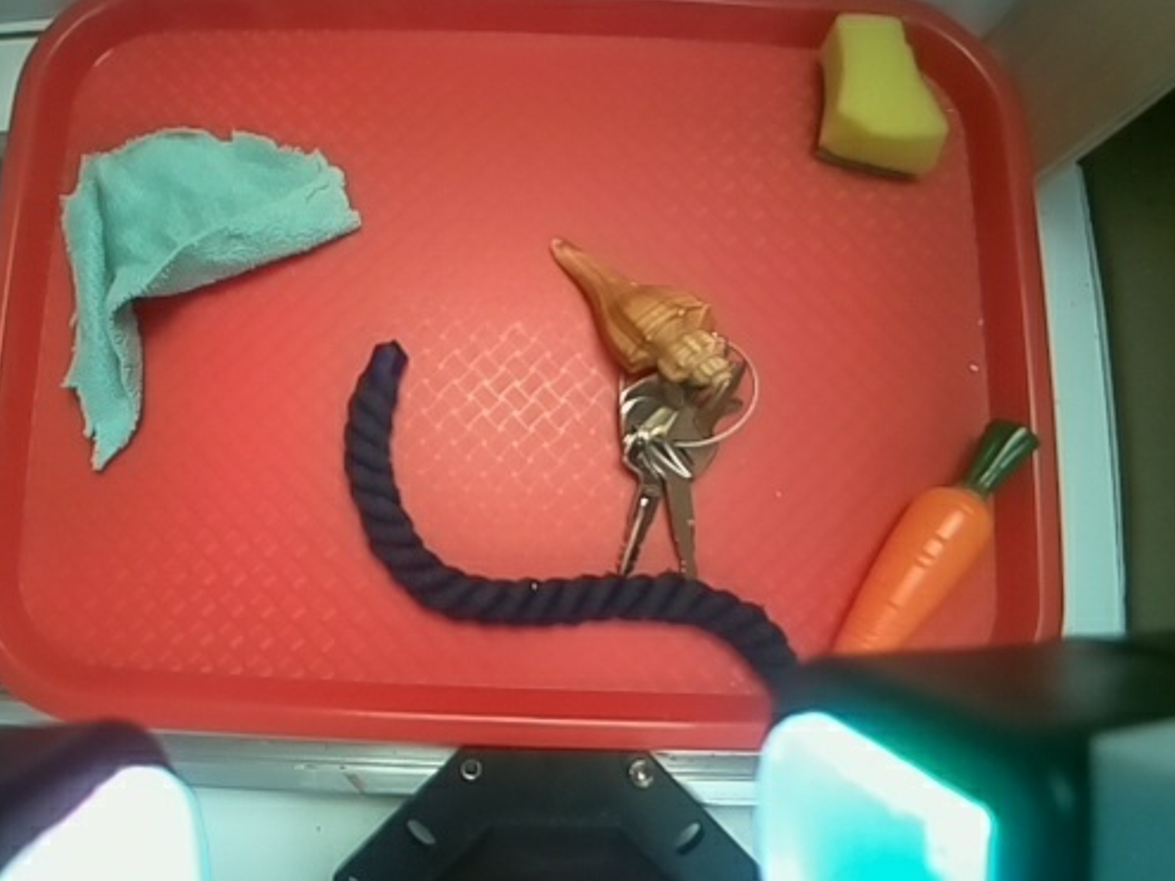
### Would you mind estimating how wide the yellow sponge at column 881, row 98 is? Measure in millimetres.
42 mm

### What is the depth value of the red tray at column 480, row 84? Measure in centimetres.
31.2 cm

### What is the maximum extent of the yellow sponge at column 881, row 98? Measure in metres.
0.062 m

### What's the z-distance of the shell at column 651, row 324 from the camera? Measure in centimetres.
27.0 cm

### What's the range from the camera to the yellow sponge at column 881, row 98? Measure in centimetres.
28.9 cm

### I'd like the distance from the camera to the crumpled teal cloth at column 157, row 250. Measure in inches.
11.6 in

